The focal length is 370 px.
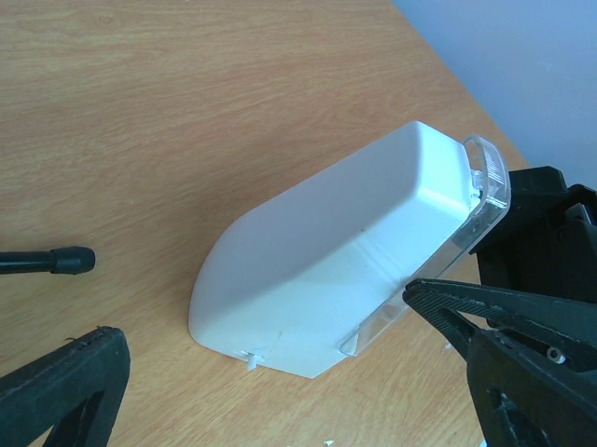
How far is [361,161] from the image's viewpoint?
0.16 meters

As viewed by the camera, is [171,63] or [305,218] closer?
[305,218]

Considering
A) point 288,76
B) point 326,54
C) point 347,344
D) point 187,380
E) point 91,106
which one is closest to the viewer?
point 347,344

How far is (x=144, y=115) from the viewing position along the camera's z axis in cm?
32.4

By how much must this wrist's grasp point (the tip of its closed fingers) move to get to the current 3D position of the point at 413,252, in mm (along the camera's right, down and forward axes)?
(47, -21, 51)

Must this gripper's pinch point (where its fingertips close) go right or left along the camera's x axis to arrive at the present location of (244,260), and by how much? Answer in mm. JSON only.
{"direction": "left", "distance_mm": 29}

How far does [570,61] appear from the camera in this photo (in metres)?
0.53

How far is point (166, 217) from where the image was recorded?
0.29 meters

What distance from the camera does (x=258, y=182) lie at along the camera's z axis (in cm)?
34.4

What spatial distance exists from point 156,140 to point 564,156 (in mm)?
607

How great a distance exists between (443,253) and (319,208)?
57 millimetres

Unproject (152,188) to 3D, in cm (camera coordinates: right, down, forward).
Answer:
(-11.6, -2.6, 29.6)

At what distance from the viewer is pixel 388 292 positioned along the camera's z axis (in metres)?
0.17

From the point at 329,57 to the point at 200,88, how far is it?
204 millimetres

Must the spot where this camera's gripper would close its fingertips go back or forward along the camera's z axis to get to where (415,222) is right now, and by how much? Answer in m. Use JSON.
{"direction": "forward", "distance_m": 0.039}

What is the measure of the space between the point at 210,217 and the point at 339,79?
0.28 meters

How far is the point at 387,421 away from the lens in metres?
0.29

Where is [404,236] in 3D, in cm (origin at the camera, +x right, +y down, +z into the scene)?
(4.2, 0.6, 14.1)

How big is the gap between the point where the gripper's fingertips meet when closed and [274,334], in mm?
128

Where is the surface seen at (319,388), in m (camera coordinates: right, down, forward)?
(0.018, 0.129, 0.279)

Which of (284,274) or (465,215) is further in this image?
(284,274)

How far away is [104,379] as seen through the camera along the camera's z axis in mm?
83

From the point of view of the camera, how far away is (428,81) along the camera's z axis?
57.0 cm

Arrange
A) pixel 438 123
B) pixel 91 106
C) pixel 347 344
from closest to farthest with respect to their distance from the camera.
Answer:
pixel 347 344
pixel 91 106
pixel 438 123

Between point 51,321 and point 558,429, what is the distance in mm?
259

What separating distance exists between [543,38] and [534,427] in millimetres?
649

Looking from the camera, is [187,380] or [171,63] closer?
[187,380]
